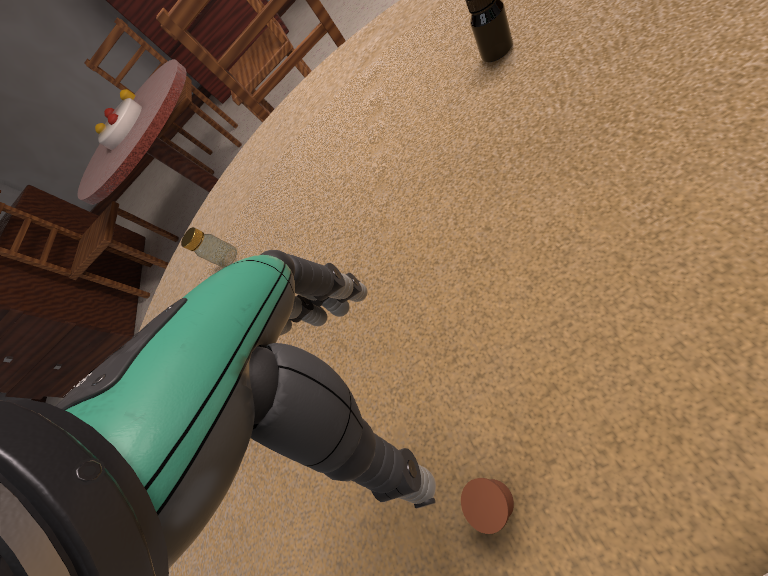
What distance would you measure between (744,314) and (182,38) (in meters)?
1.42

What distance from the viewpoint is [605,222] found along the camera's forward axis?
0.33 meters

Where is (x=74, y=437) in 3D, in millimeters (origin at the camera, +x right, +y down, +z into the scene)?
(-52, 25, 56)

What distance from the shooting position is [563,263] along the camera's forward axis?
1.087ft

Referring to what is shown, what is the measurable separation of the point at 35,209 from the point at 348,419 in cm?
357.8

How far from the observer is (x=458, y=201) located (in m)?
0.43

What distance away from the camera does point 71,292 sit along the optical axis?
7.657 feet

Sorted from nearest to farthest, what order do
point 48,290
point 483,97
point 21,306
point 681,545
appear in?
point 681,545 < point 483,97 < point 21,306 < point 48,290

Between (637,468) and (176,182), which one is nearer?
(637,468)

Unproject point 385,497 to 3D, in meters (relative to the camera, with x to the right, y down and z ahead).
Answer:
(0.001, 0.086, 0.136)

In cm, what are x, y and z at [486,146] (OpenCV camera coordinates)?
(13.6, -18.8, 43.9)

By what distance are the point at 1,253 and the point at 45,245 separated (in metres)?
0.26

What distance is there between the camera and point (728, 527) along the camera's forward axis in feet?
0.70

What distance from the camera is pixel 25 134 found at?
3584 mm

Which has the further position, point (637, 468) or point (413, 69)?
point (413, 69)

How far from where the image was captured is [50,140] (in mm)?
3696

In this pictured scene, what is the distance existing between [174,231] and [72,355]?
1.18 meters

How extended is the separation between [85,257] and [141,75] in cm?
254.5

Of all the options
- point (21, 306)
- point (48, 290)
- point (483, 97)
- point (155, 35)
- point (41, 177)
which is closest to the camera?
point (483, 97)

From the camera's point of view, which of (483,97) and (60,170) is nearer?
(483,97)

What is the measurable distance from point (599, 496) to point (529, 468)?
0.05 m

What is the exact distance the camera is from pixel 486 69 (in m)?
0.49

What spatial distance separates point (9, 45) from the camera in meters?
3.08
